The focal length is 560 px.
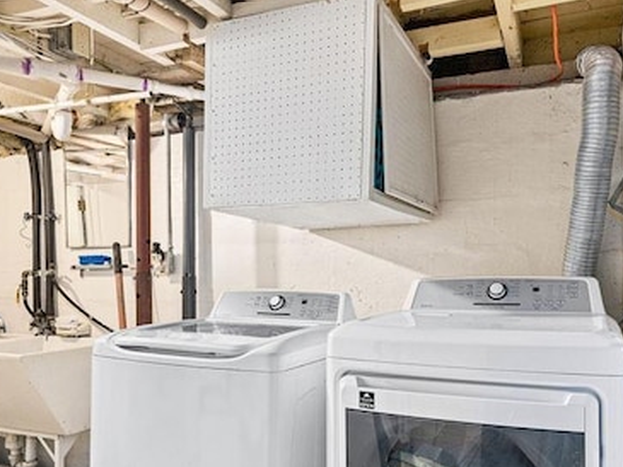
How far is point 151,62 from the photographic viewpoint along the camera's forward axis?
3.04m

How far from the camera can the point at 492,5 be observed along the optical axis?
2.39 metres

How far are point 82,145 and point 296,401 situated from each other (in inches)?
103

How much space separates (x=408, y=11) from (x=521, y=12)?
1.77 feet

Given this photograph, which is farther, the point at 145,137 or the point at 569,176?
the point at 145,137

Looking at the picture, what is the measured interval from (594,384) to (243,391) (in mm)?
895

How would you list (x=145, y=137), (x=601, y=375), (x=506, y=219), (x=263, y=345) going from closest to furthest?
(x=601, y=375) < (x=263, y=345) < (x=506, y=219) < (x=145, y=137)

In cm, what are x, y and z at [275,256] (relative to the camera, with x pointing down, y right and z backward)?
(12, -18, -288)

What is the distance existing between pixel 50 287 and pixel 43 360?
1.00m

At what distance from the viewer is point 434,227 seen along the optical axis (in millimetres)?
2542

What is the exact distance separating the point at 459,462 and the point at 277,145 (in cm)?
119

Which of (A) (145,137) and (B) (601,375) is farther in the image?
(A) (145,137)

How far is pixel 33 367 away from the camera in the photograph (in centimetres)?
259

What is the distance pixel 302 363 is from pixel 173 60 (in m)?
1.67

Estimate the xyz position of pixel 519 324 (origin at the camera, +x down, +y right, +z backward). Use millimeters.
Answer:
(247, 564, -1471)

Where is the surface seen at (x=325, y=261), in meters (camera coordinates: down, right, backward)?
(0.14, 0.07, -2.76)

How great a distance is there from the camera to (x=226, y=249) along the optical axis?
302 centimetres

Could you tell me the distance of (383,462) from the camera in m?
1.43

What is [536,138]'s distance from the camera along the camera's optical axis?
2.39 meters

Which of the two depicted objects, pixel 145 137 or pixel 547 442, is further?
pixel 145 137

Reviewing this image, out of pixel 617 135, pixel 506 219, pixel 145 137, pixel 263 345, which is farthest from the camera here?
pixel 145 137

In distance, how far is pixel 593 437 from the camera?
3.79 feet

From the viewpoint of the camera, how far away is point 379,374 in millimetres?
1396
